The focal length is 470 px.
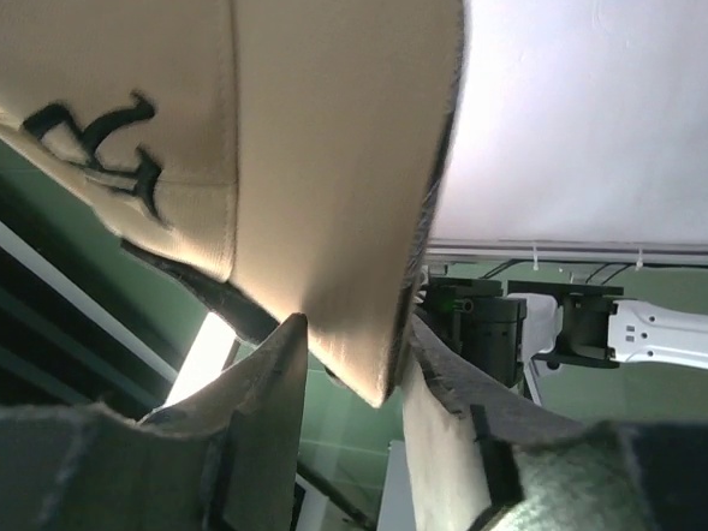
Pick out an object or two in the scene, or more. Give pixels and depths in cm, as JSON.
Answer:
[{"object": "tan hat", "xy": [319, 156], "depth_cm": 11.9}]

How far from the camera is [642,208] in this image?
666 millimetres

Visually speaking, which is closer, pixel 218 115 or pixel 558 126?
pixel 218 115

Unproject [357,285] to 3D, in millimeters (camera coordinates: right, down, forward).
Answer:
(1, 5, 124)

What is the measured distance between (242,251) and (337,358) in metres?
0.05

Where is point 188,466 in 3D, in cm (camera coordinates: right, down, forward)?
(-1.7, 2.1, 4.8)

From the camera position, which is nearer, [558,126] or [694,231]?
[558,126]

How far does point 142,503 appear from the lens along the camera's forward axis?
41 mm

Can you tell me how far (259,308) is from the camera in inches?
9.08

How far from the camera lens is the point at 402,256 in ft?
0.36

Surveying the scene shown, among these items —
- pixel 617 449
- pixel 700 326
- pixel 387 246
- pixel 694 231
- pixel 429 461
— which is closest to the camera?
pixel 617 449

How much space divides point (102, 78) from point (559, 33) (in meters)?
0.52

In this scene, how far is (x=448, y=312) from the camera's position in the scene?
0.33 metres

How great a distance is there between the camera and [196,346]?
0.81 metres

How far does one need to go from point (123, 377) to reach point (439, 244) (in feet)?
6.13

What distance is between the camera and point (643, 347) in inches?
18.04

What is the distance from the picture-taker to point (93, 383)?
200.8 centimetres

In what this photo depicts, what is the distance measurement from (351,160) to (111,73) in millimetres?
81
